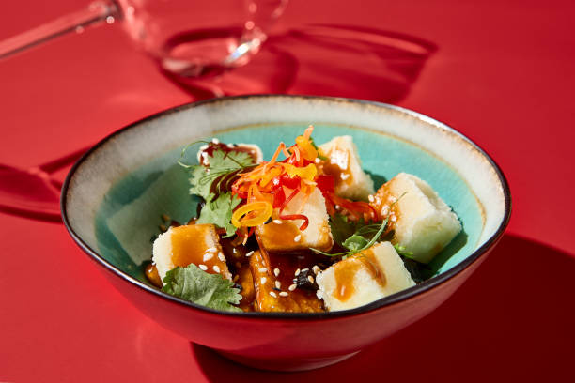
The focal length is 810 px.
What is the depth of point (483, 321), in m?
0.348
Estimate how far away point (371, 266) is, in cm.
30.1
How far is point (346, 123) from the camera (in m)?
0.397
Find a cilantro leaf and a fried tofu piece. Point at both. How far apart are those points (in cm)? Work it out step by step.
Cilantro leaf: pixel (202, 288), depth ≈ 30.7 cm
Fried tofu piece: pixel (364, 278), depth ≈ 29.8 cm
Gap across the image ≈ 6.1 cm
Depth gap = 30.7 − 29.8 = 0.9 cm
Total distance = √(gap across the image² + depth gap²) = √(6.1² + 0.9²) = 6.2 cm
